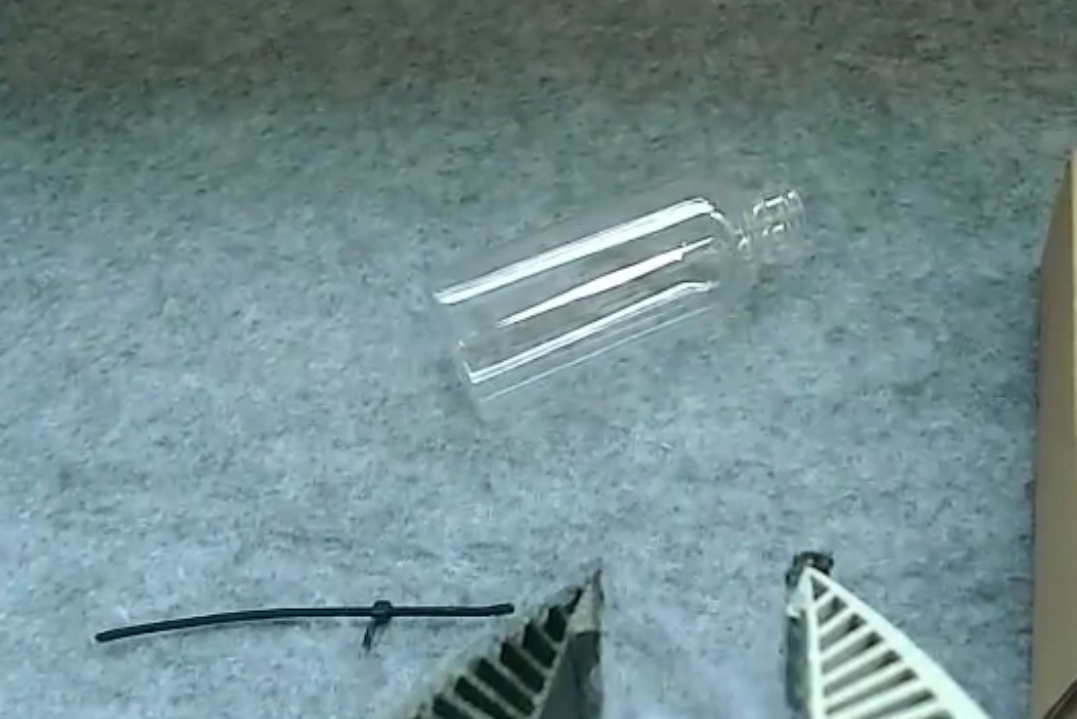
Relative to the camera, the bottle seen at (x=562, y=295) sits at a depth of 0.29 m.
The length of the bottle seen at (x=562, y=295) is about 0.12 m.
